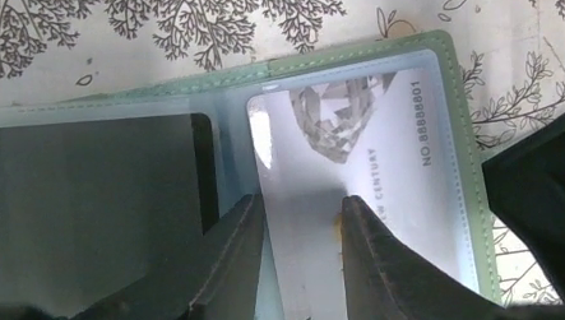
real distance pixel (309, 124) to pixel (165, 130) (millimeters) ... 38
pixel (447, 260) depth from viewpoint (millimeters) ... 164
distance from camera to pixel (486, 284) (millimeters) ... 171
